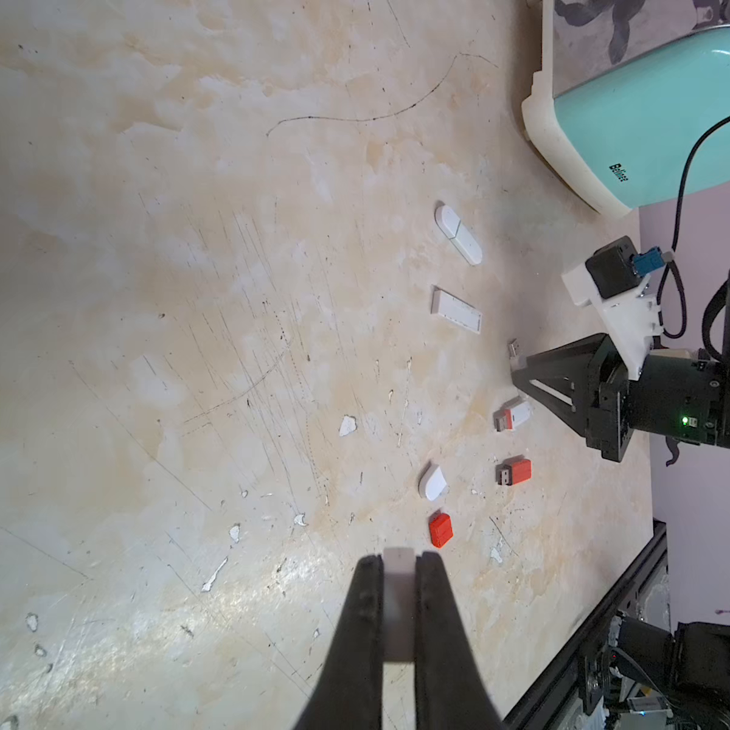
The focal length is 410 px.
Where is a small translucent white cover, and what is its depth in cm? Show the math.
Location: (399, 600)
Edges: (398, 547), (398, 663)
Span in the image = 663 − 547 = 116 px
Actual span ≈ 2.2 cm
Distance = focal length × actual span / span in the image = 410 × 2.2 / 116 = 7.8 cm
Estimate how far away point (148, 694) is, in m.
0.169
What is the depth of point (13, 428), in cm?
14.3
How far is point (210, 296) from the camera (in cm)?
19.2
